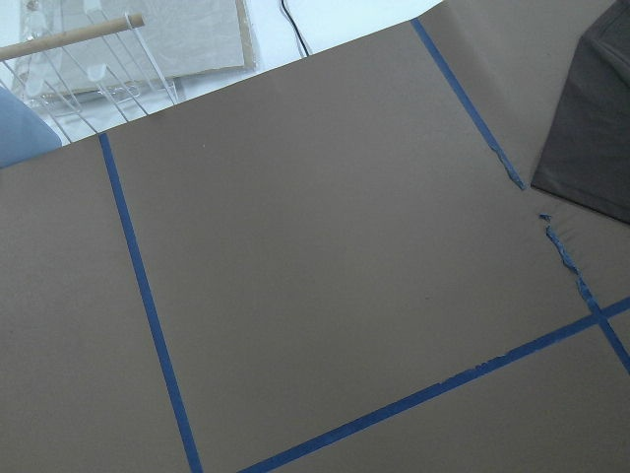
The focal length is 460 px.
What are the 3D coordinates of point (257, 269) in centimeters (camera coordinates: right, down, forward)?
(-6.0, 3.1, 47.1)

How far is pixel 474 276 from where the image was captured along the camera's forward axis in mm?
459

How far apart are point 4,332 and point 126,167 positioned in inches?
8.29

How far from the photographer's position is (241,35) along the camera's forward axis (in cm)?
69.0

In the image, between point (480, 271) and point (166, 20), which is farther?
point (166, 20)

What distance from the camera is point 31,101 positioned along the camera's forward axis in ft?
2.02

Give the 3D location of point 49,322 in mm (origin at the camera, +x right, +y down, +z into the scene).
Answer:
(-269, 84, 462)

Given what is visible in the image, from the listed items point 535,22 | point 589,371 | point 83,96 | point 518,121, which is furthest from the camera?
point 83,96

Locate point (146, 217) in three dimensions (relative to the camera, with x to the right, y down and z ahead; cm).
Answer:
(-18.3, -2.4, 49.6)

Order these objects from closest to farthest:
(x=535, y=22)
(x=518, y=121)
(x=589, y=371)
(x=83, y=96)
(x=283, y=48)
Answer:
(x=589, y=371), (x=518, y=121), (x=535, y=22), (x=83, y=96), (x=283, y=48)

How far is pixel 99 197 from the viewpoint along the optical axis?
0.51 meters

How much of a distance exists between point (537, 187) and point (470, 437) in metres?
0.26

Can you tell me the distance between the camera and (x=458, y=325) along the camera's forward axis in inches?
17.46

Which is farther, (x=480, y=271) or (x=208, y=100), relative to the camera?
(x=208, y=100)

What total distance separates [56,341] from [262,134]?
0.999 feet

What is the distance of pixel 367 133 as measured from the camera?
518mm

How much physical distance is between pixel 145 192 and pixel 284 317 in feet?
0.69

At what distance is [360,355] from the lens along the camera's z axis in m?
0.44

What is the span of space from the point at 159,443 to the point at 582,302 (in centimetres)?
42.3

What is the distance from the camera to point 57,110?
2.049 ft

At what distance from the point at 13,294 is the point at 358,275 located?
1.178 feet

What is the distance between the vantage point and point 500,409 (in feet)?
1.37

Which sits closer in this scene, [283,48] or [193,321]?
[193,321]
